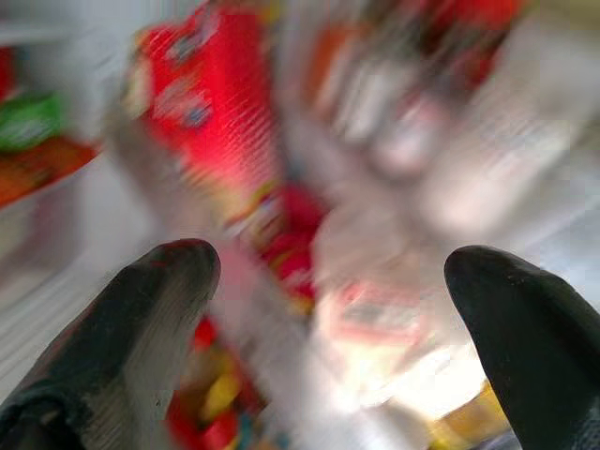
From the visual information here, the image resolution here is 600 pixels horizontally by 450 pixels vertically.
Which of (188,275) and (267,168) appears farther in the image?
(267,168)

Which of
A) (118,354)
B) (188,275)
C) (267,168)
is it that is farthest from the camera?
(267,168)

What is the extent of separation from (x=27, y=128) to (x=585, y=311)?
0.650 metres

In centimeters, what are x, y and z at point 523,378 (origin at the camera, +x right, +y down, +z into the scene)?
(4.3, 3.0, 7.2)

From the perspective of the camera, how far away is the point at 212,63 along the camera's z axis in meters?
0.294

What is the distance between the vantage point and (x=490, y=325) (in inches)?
3.26

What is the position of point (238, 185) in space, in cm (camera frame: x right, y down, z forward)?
(-5.6, -3.2, 34.5)

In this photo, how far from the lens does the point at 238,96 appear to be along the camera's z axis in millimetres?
314

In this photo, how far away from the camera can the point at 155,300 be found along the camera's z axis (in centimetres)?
6.6

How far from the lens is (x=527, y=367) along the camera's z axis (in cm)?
7.1

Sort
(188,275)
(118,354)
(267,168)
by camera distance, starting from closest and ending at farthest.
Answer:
(118,354) → (188,275) → (267,168)

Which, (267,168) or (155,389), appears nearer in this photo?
(155,389)

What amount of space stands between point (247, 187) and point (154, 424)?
28.6cm

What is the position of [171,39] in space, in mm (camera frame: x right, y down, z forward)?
(-105, -146, 306)

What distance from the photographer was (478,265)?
88mm

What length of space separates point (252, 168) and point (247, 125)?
1.52 inches

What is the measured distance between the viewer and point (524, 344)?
71mm

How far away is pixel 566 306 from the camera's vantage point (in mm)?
66

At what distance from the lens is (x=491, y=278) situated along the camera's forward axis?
0.268 feet

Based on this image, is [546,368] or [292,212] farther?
[292,212]

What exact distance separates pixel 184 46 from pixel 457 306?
29.2 cm

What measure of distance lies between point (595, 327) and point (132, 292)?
0.078m

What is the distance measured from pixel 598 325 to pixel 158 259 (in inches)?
3.18
